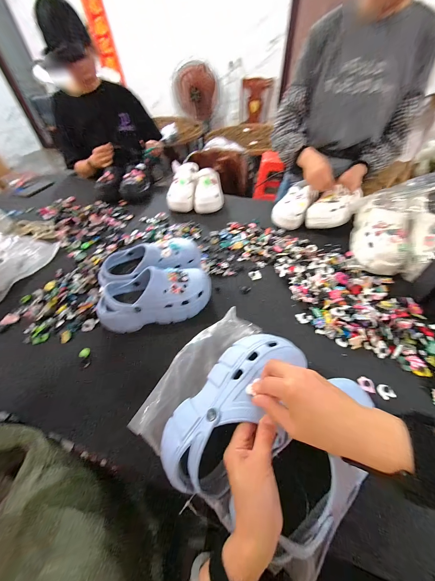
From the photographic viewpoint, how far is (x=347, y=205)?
695 millimetres

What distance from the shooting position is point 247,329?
1.523 ft

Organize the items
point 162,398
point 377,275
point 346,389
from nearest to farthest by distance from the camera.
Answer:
point 346,389, point 162,398, point 377,275

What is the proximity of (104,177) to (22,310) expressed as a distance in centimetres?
62.7

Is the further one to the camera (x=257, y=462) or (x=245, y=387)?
(x=245, y=387)

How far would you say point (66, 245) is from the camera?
75.4 cm

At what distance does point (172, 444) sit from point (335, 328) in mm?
400

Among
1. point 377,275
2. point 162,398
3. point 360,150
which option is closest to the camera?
point 162,398

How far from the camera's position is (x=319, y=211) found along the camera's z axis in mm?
712

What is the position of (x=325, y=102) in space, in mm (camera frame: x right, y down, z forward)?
(364, -634, 725)

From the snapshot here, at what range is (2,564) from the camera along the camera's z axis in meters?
0.271

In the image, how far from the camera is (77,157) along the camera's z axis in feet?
3.853

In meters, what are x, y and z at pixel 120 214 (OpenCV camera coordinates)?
(-0.381, -0.297, 0.845)

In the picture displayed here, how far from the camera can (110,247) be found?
728 mm

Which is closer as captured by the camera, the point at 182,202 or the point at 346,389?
the point at 346,389

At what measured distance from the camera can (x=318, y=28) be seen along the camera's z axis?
0.623 meters

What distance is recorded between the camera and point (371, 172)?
776 millimetres

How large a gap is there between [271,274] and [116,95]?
3.719ft

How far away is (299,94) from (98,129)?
98.9 cm

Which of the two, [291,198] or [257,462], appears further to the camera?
[291,198]

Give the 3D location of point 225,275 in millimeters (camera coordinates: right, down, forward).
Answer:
(22, -43, 629)

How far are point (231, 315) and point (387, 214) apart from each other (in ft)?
1.768

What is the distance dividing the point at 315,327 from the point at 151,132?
1.268 metres
